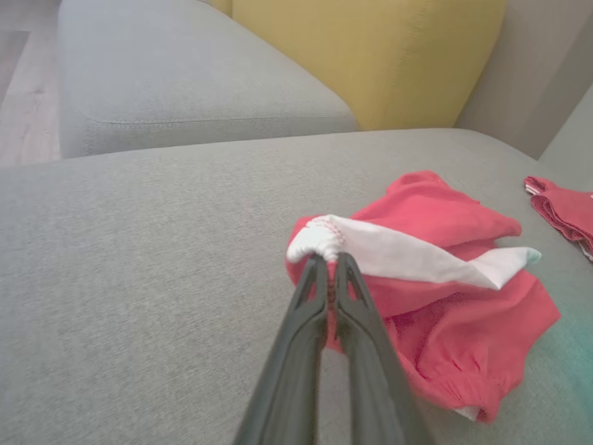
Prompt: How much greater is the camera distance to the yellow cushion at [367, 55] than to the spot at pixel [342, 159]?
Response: 29.0 centimetres

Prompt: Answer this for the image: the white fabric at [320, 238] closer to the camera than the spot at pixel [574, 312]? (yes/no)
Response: Yes

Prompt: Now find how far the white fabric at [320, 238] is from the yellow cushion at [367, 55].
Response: 73.6 centimetres

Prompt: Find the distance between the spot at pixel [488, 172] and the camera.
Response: 46.4 centimetres

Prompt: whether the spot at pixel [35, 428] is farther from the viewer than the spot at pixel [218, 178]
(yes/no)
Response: No

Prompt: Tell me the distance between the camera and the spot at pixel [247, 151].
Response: 39.6 centimetres

